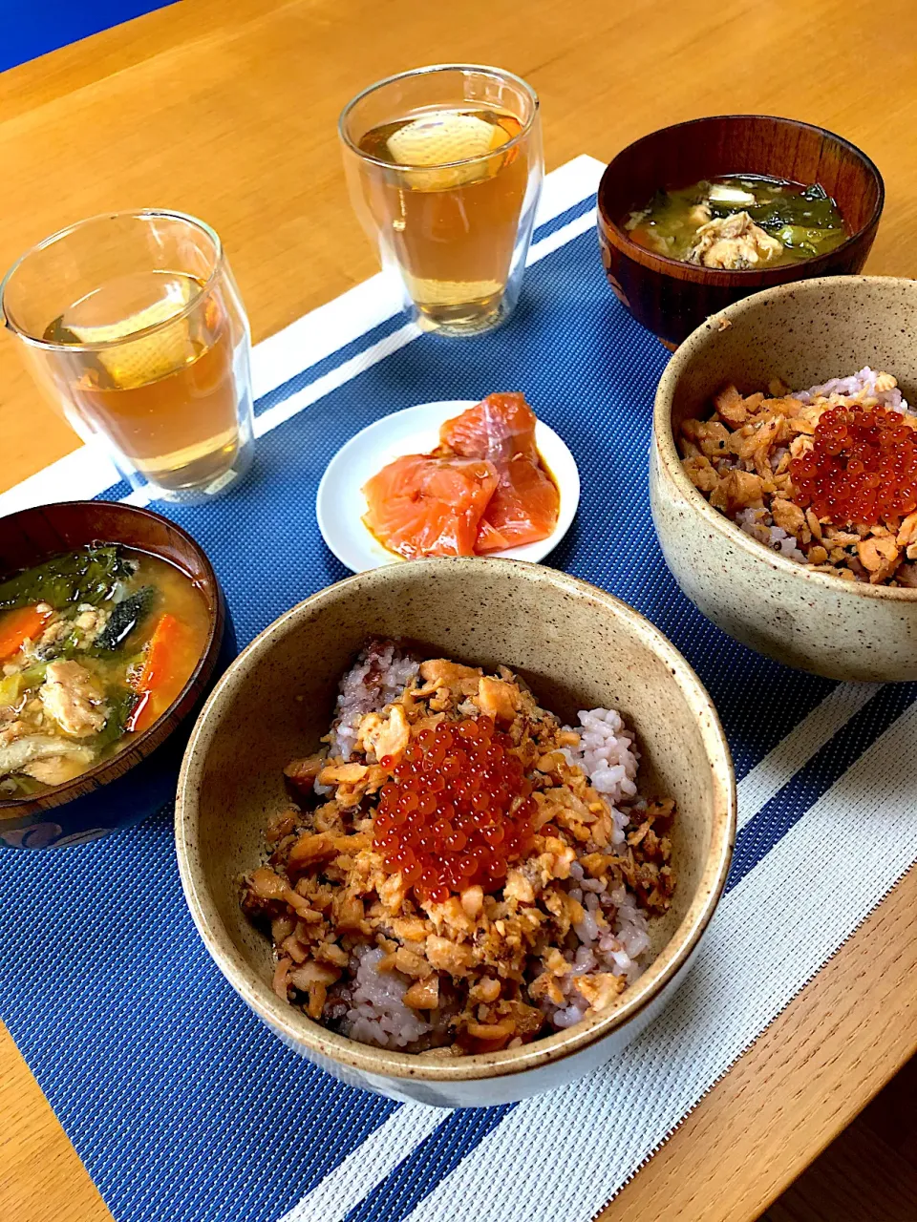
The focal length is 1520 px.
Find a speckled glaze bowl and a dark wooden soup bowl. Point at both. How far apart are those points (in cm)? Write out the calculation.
Speckled glaze bowl: at (562, 676), depth ≈ 46.1 cm
Dark wooden soup bowl: at (715, 157), depth ≈ 59.4 cm
Difference across the image ≈ 20.9 cm
Depth difference = 59.4 − 46.1 = 13.3 cm
Straight-line distance = √(difference across the image² + depth difference²) = √(20.9² + 13.3²) = 24.8 cm
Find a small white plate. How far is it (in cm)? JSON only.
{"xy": [418, 440], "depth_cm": 57.0}
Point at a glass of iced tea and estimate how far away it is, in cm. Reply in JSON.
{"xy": [449, 187], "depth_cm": 56.6}
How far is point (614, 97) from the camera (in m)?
0.703
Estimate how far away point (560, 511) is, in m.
0.535
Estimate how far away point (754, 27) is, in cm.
73.4
